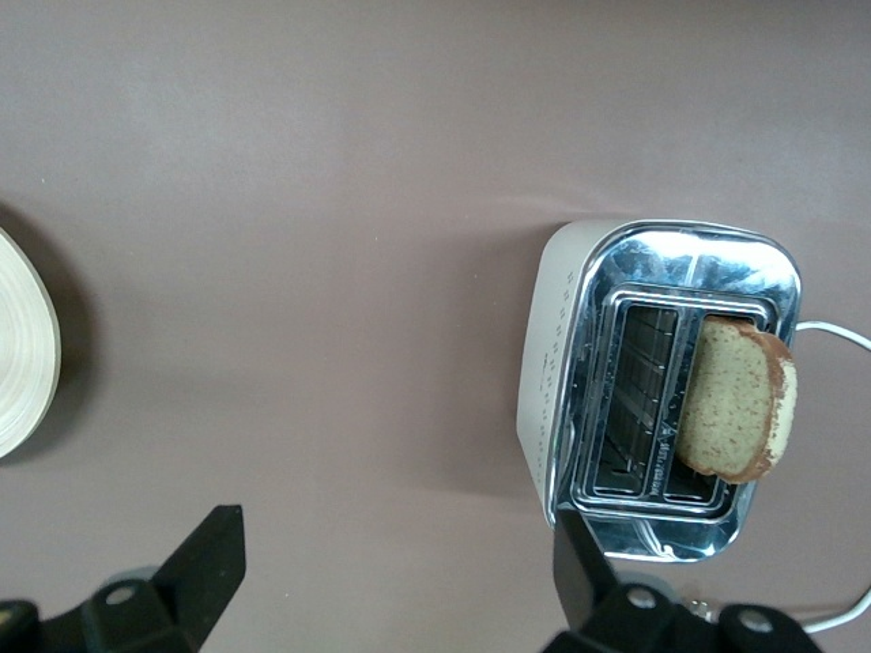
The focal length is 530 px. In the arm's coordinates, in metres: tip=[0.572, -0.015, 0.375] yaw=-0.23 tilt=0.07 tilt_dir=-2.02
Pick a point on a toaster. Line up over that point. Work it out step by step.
Toaster: at (653, 389)
Going straight down, the gripper lands at: (430, 320)
Gap right in the picture ≈ 0.162 m
Gap up in the picture ≈ -0.026 m
Picture right, in the arm's axes = (cos(yaw), sin(yaw)) = (cos(-0.23), sin(-0.23)) = (0.974, -0.228)
Picture up, in the arm's axes = (-sin(yaw), cos(yaw)) = (0.228, 0.974)
Move = gap right * picture right + gap up * picture up = 0.162 * (0.974, -0.228) + (-0.026) * (0.228, 0.974) = (0.152, -0.062) m
New position = tip + move = (0.572, -0.015) + (0.152, -0.062) = (0.724, -0.077) m
Length of the move = sqrt(0.152^2 + (-0.062)^2) = 0.164 m
Lined up before moving (within 0.02 m)? 0.164 >= 0.02, so no
